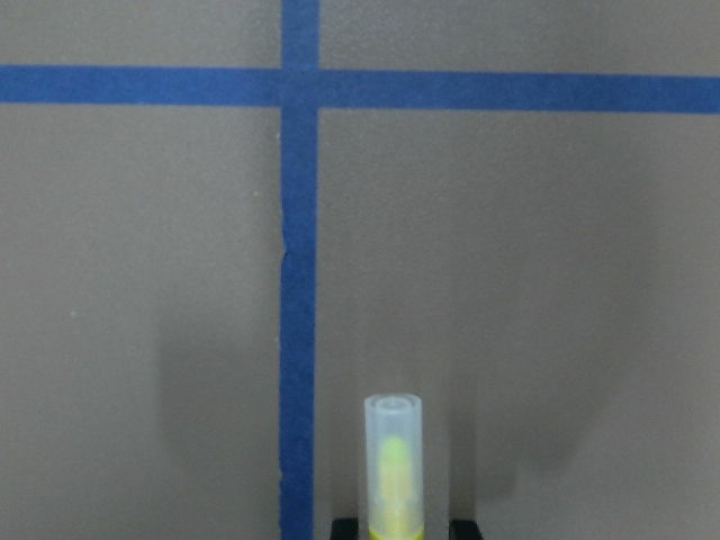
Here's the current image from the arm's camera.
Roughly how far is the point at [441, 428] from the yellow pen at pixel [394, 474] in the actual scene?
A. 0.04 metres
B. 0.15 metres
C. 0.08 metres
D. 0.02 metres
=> D.
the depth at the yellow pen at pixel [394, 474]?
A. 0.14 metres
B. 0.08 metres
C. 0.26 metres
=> A.
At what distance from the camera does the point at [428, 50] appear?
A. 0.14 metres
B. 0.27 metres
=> A.
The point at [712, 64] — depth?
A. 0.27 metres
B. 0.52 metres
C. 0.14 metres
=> C.
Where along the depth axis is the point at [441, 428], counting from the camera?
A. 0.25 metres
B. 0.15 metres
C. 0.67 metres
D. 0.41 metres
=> B.
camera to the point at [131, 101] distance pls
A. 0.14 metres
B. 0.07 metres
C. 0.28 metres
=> A.
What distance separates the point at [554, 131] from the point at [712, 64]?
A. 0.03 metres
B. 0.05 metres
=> B.
